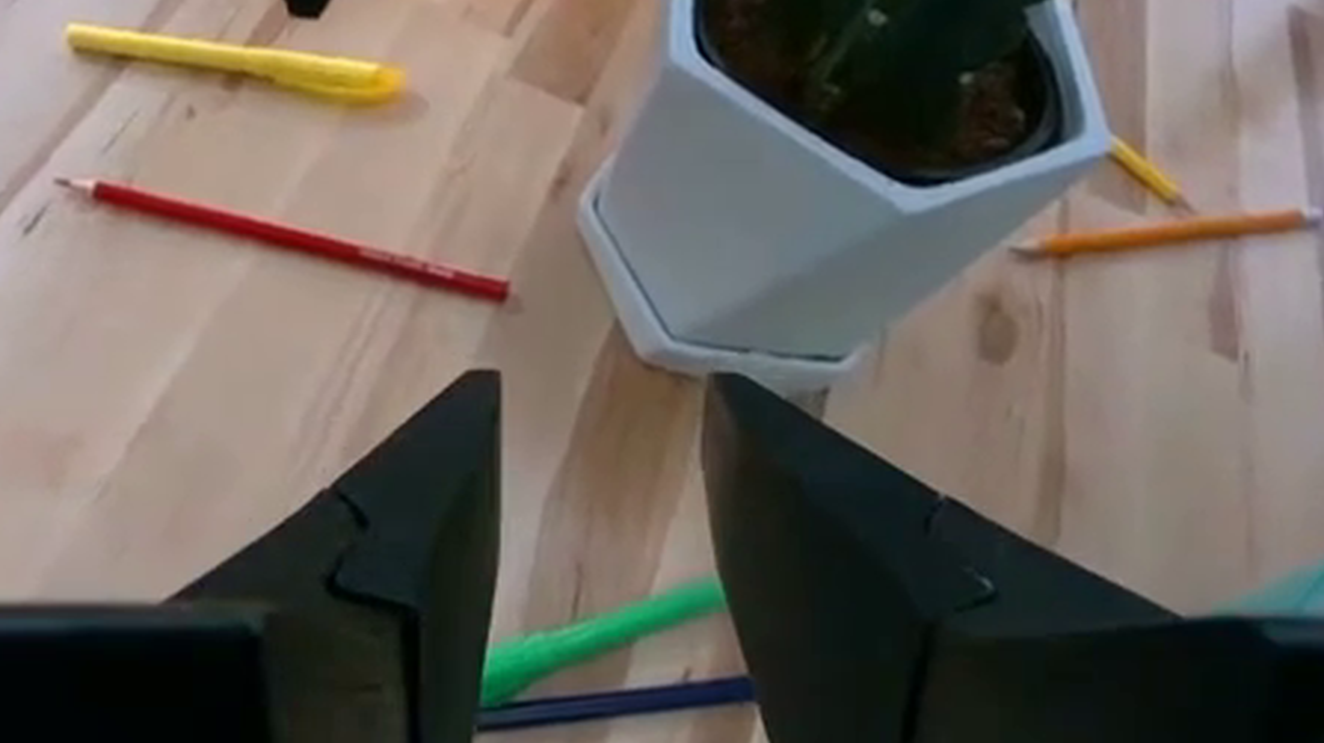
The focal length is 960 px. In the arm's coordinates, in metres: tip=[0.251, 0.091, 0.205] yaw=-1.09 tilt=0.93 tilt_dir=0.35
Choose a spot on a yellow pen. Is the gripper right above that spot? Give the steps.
Yellow pen: pixel (235, 63)
Going straight down, the gripper lands at: (445, 699)
Offset right in the image ≈ -0.098 m
Offset up in the image ≈ 0.237 m
Image right, in the arm's axes = (cos(yaw), sin(yaw)) = (cos(-1.09), sin(-1.09)) = (0.462, -0.887)
Image up, in the arm's axes = (-sin(yaw), cos(yaw)) = (0.887, 0.462)
Move = offset right × image right + offset up × image up = -0.098 × (0.462, -0.887) + 0.237 × (0.887, 0.462) = (0.165, 0.196) m
New position = tip + move = (0.251, 0.091) + (0.165, 0.196) = (0.416, 0.287) m
Distance to move = √(0.165² + 0.196²) = 0.256 m
Lined up (within 0.02 m)? 0.256 ≥ 0.02, so no
